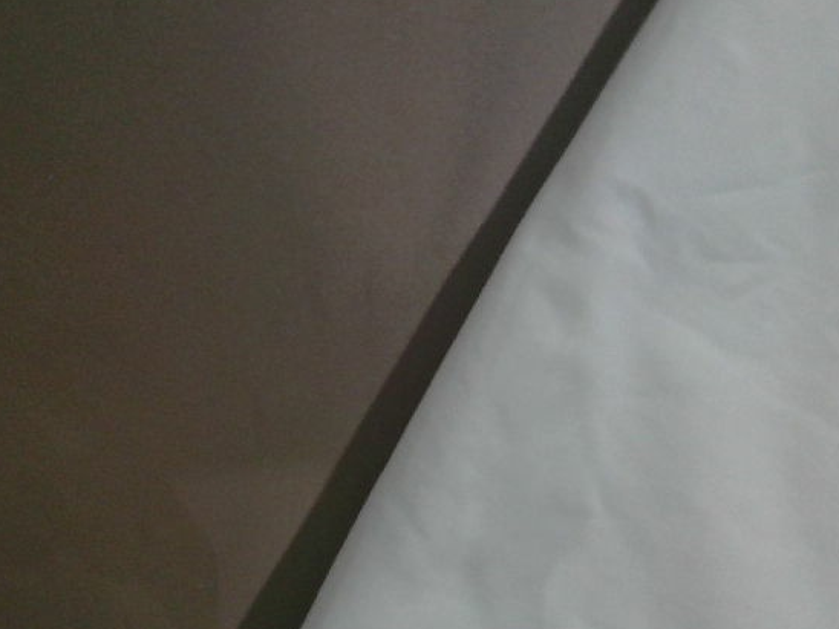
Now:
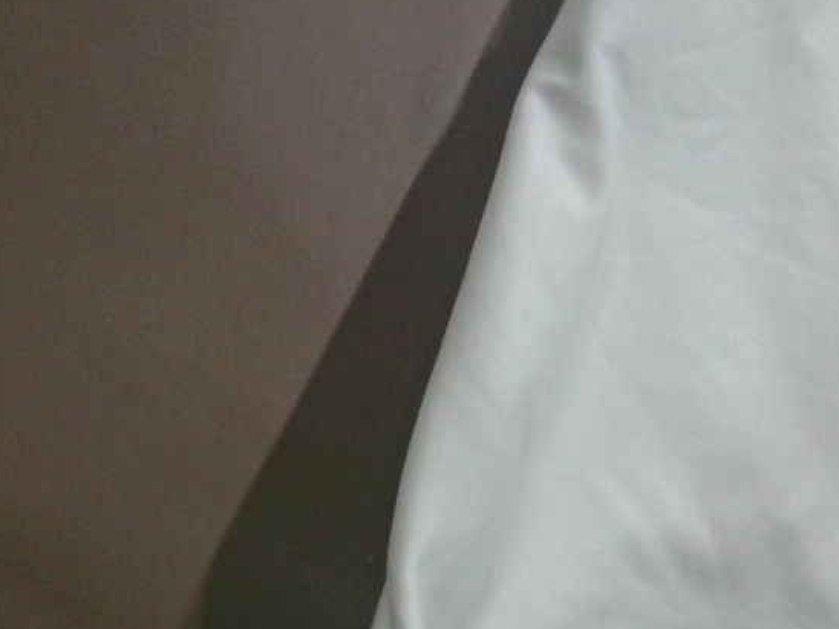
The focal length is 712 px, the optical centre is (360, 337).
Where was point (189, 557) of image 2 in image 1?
out of view
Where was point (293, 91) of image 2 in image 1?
[228, 268]
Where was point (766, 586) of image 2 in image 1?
out of view
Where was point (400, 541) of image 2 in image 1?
out of view
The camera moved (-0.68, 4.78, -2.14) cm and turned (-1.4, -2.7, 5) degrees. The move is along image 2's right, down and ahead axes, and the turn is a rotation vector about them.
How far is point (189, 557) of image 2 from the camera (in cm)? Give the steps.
Same point in image 1: out of view, so can't triangulate
Estimated depth ≈ 19.7 cm
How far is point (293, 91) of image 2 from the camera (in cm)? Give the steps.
Same point in image 1: (228, 268)
Lens distortion: small
With the camera's turn undone = (228, 268) rotated by (1.4, 2.7, -5) degrees = (256, 261)
Shift in y = 261 - 91 = 170 px
Pixels from centre = 261 - 337 = -76 px
Depth = (focal length × move down - pixels from centre × move ahead) / shift = (712 × 4.78 - (-76) × (-2.14)) / 170 = (3403.36 - 162.64) / 170 = 3240.72 / 170 = 19.1 cm
